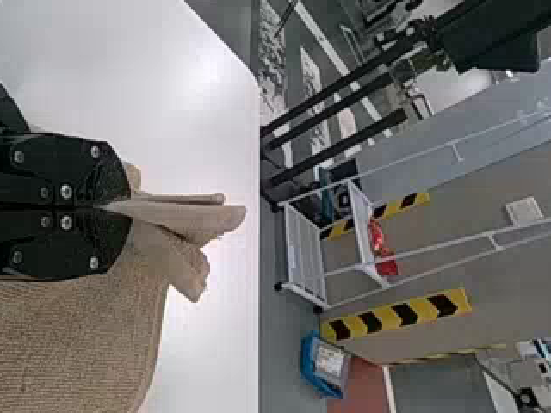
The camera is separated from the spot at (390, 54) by 71 in.
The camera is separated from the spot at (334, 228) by 96 in.
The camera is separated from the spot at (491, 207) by 75 in.
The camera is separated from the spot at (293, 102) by 130 in.
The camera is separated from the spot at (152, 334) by 12 in.
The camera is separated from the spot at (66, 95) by 13 in.
